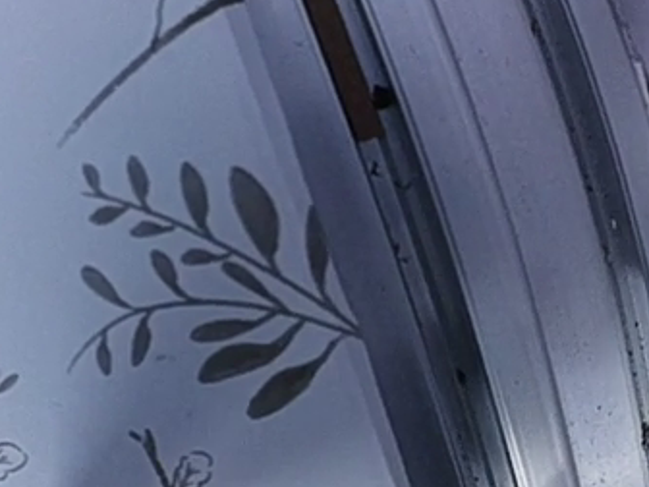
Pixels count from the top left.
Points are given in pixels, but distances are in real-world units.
Euclidean the spot at 8,66–the spot at 543,35 - 9.6 centimeters
camera depth of the spot at 223,178 - 8.0 centimeters
distance from camera to the spot at 460,138 - 9.5 centimeters
depth reading for the spot at 8,66 - 8.0 centimeters
extra depth of the spot at 385,203 over the spot at 178,404 - 2.2 centimeters
shallower of the spot at 91,118 and the spot at 543,35 - the spot at 91,118
distance from the spot at 178,404 to the spot at 385,203 - 4.6 centimeters
